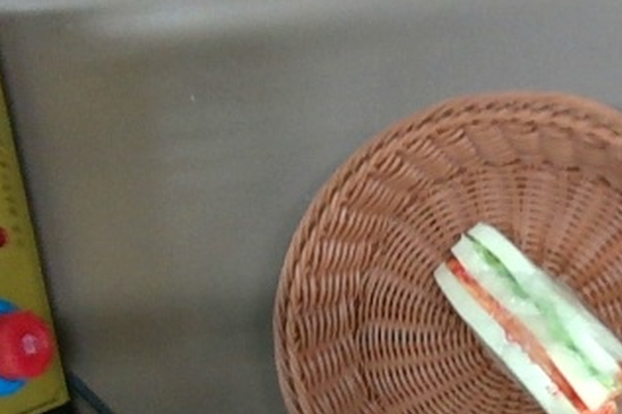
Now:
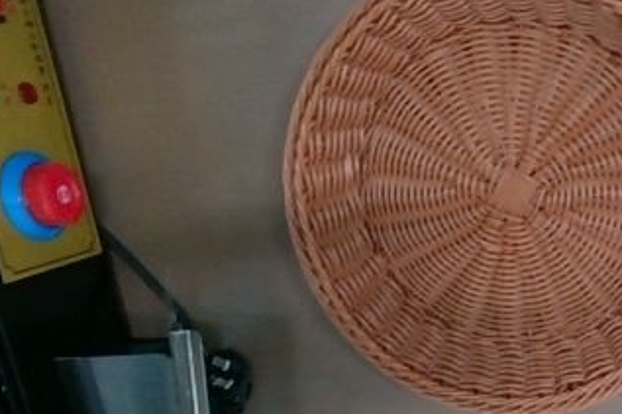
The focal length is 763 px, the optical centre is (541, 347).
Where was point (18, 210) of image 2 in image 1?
out of view
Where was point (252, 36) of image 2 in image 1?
[242, 175]
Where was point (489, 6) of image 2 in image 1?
[497, 149]
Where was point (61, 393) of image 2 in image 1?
out of view
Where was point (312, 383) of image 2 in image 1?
out of view
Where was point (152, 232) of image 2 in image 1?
[124, 377]
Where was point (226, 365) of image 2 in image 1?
out of view
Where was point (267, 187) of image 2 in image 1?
[254, 329]
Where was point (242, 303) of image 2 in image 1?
out of view
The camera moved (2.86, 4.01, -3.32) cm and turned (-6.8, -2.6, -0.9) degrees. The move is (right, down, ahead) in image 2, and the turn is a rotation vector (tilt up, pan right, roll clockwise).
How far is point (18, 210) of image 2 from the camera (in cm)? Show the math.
In image 1: out of view, so can't triangulate
Depth by eye: about 48.4 cm
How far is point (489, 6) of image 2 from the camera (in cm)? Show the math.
In image 1: (497, 149)
Lens distortion: small
Corrected for the turn = (497, 149) rotated by (6.8, 2.6, 0.9) degrees = (535, 49)
Parallax in x = 535 - 489 = 46 px
Pixels from centre = 535 - 541 = -6 px
Depth = (focal length * move right - pixels from centre * move ahead) / parallax = (763 * 2.86 - (-6) * (-3.32)) / 46 = (2182.18 - 19.92) / 46 = 2162.26 / 46 = 47.0 cm
